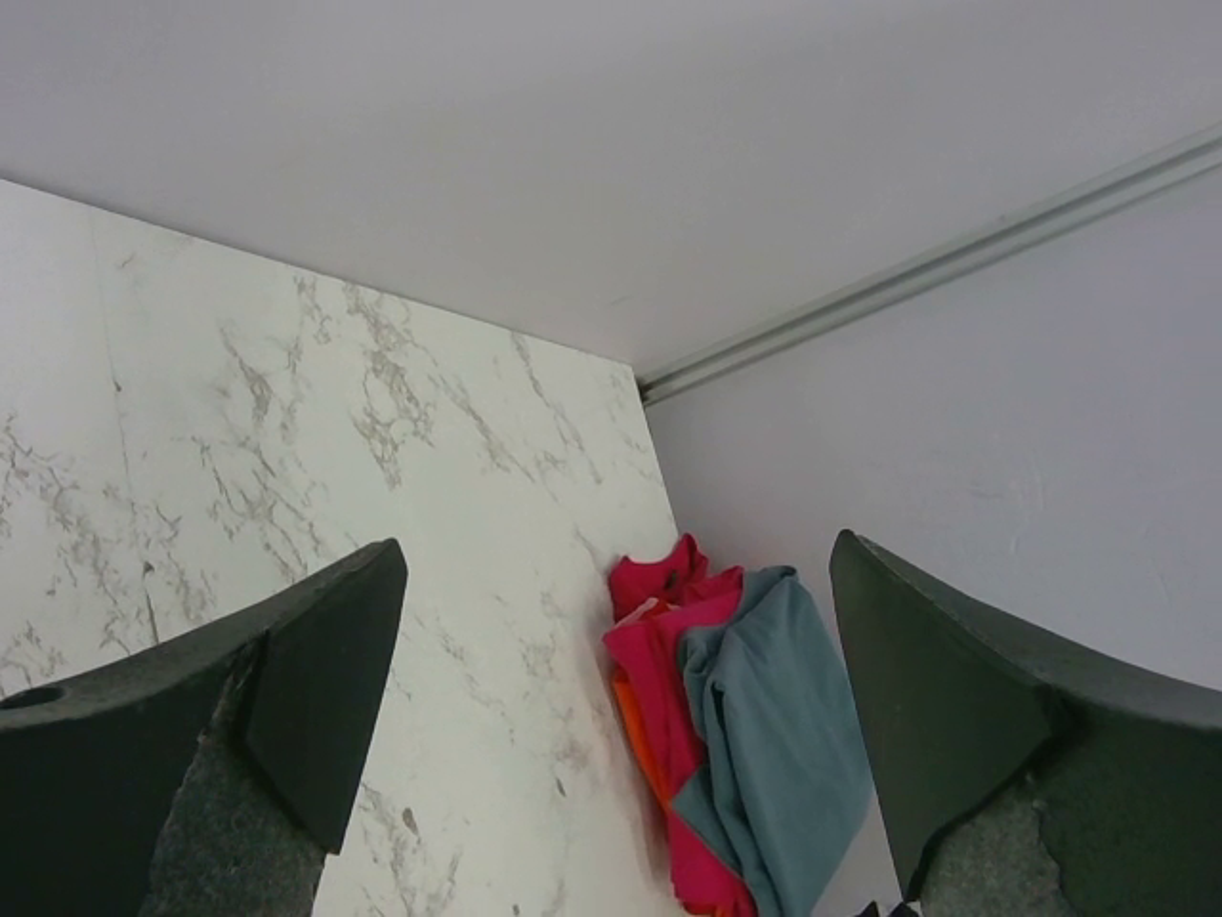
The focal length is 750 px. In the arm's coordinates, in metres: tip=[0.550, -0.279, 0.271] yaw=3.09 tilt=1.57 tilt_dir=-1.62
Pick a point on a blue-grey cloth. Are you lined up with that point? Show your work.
Blue-grey cloth: pixel (778, 797)
Where the gripper would land, going straight down: (38, 777)
Offset right in the picture: about 0.405 m
Offset up in the picture: about 0.069 m, ignoring height (the point only appears below the landing spot because of the viewpoint)
Picture right, in the arm's axes = (cos(yaw), sin(yaw)) = (cos(3.09), sin(3.09)) = (-0.999, 0.052)
Picture up, in the arm's axes = (-sin(yaw), cos(yaw)) = (-0.052, -0.999)
Move = offset right * picture right + offset up * picture up = 0.405 * (-0.999, 0.052) + 0.069 * (-0.052, -0.999) = (-0.408, -0.048) m
New position = tip + move = (0.550, -0.279) + (-0.408, -0.048) = (0.142, -0.327) m
Length of the move = sqrt((-0.408)^2 + (-0.048)^2) = 0.411 m
Lined up (within 0.02 m)? 0.411 >= 0.02, so no
